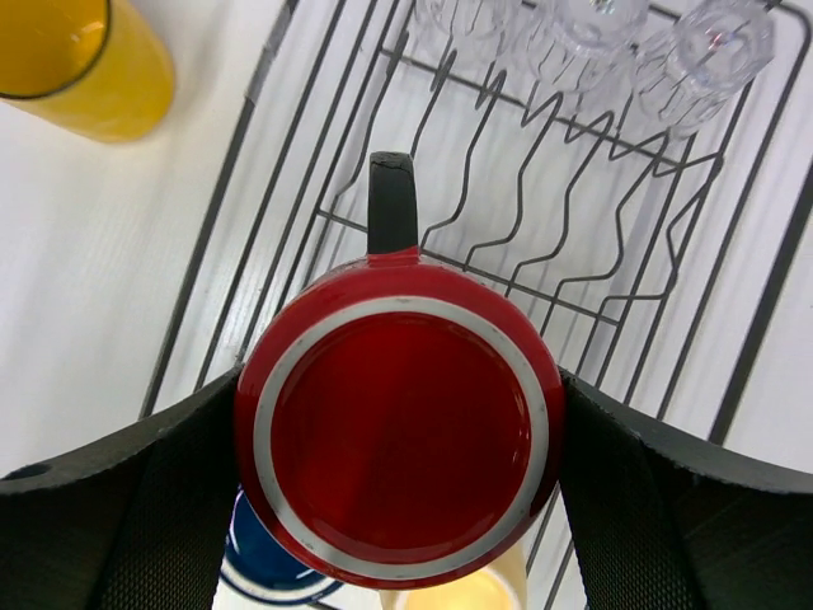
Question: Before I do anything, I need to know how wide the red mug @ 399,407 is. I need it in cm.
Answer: 7.6

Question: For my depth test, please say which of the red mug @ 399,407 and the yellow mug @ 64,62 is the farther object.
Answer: yellow mug

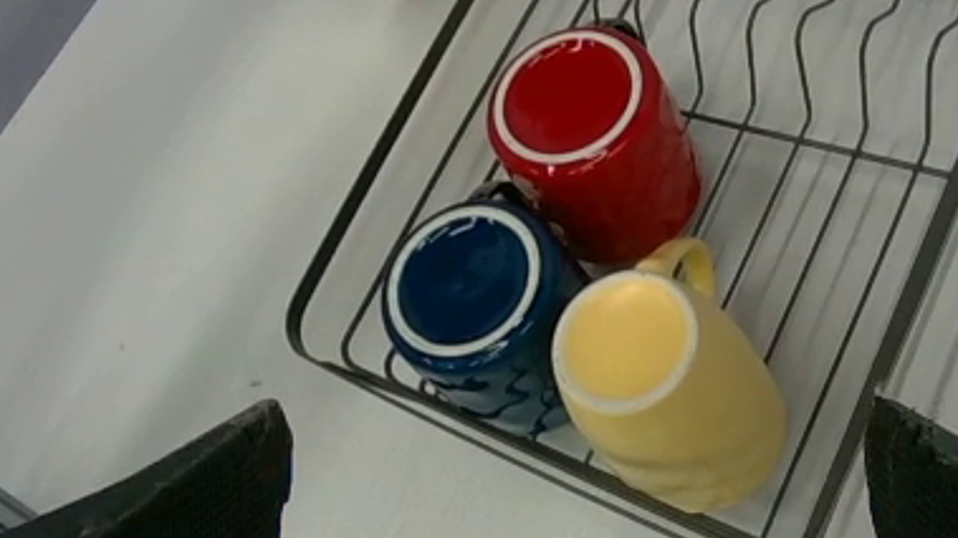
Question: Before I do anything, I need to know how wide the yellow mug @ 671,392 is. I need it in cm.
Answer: 7.4

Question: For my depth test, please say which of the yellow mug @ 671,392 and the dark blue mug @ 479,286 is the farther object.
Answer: dark blue mug

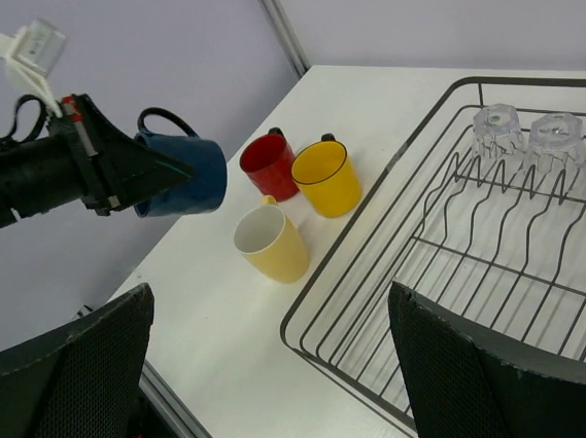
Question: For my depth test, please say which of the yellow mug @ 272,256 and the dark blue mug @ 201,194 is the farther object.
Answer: yellow mug

